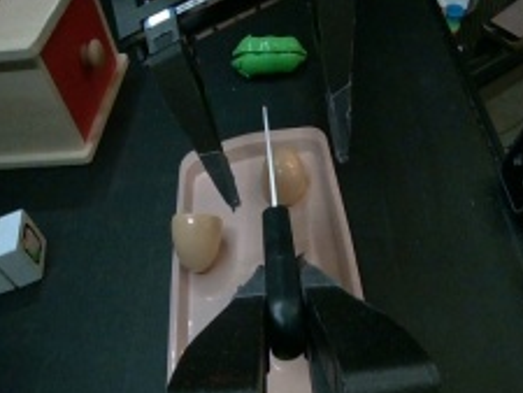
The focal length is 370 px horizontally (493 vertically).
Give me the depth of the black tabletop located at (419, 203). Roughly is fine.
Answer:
Roughly 315 millimeters
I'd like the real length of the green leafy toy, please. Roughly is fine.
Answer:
Roughly 82 millimeters
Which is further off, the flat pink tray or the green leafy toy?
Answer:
The green leafy toy
